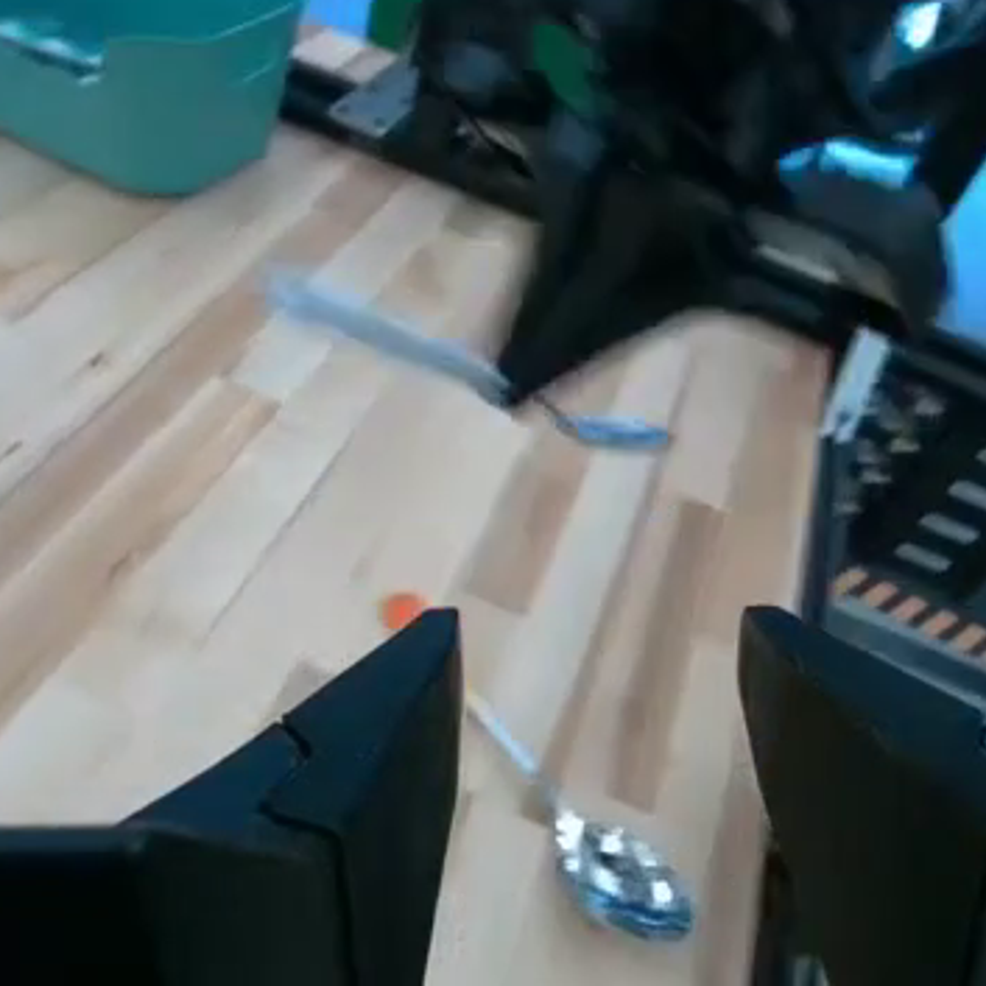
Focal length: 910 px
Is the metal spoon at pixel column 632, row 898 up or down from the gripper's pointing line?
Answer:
Down.
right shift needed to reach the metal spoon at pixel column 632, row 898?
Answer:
Yes.
